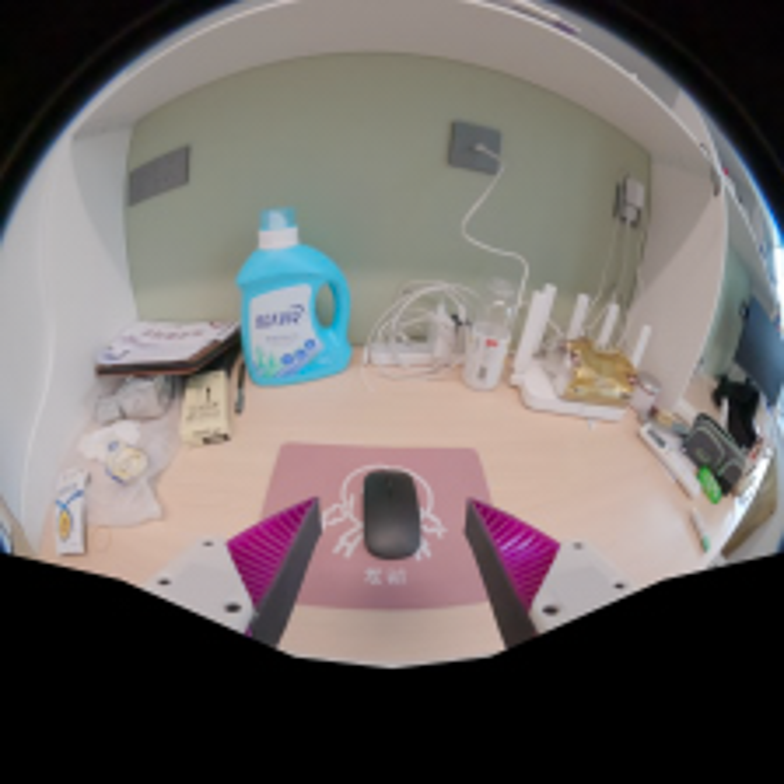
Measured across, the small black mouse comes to 0.053 meters.
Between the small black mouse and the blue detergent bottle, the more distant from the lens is the blue detergent bottle.
